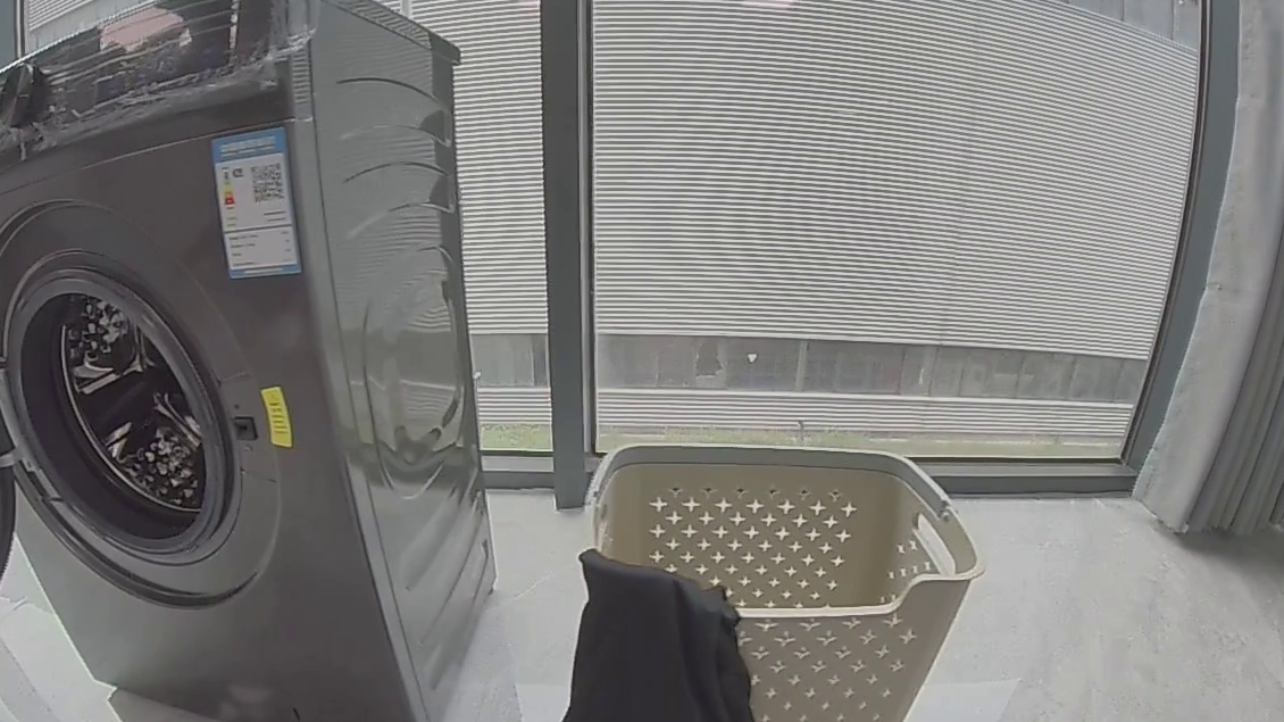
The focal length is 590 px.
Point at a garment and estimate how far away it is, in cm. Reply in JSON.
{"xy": [658, 712], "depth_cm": 47.9}
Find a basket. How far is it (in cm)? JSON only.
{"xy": [840, 554], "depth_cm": 73.8}
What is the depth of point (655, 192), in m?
1.103
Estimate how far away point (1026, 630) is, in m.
0.855
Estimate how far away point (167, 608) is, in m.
0.598
